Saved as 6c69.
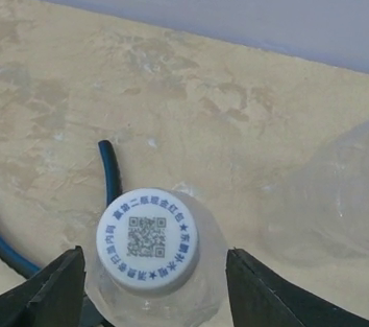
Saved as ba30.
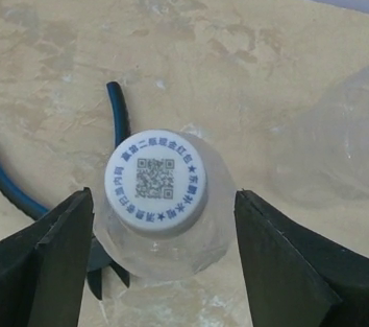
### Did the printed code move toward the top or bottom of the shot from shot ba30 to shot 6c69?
bottom

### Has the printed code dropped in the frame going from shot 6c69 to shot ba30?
no

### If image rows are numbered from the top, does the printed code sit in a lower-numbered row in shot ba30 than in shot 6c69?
yes

